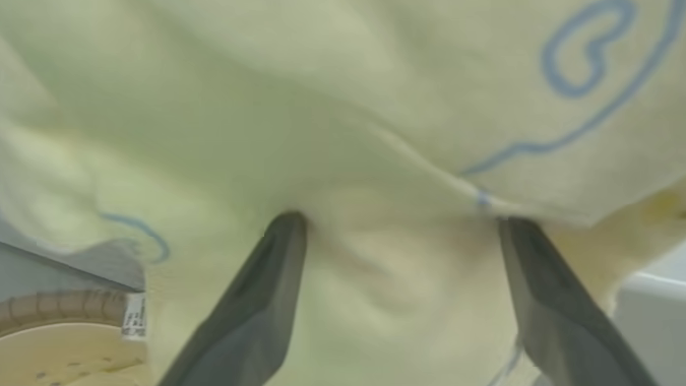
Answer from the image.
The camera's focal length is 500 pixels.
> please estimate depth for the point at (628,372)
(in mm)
I'd say 66mm.
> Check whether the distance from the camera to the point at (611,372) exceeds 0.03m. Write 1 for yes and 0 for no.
1
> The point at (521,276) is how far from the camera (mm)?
87mm or so.
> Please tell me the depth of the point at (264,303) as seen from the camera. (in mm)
The camera is 83mm from the point at (264,303).
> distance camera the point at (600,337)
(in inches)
I'd say 2.8in.
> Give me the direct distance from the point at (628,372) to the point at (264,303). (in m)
That's roughly 0.053m.
